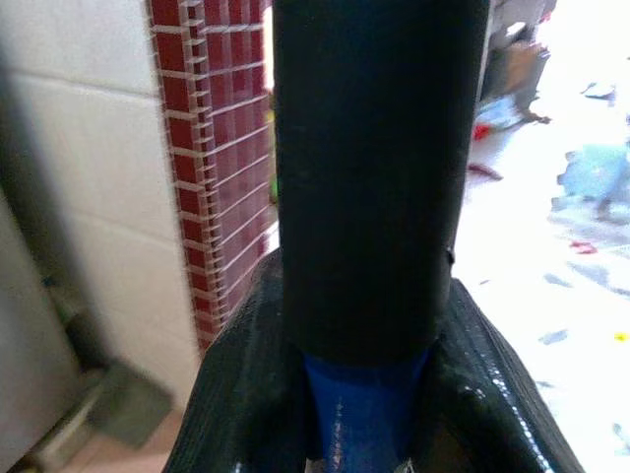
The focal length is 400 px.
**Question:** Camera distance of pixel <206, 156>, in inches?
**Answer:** Depth: 21.3 in.

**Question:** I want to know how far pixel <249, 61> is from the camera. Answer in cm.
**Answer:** About 57.0 cm from the camera.

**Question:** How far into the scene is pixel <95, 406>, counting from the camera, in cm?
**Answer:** Approximately 88.5 cm.

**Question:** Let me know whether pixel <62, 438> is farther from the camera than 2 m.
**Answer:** no

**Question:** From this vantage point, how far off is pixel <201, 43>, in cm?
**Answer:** It's 47.3 cm away.

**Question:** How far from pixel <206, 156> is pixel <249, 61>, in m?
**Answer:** My estimate is 0.153 m.

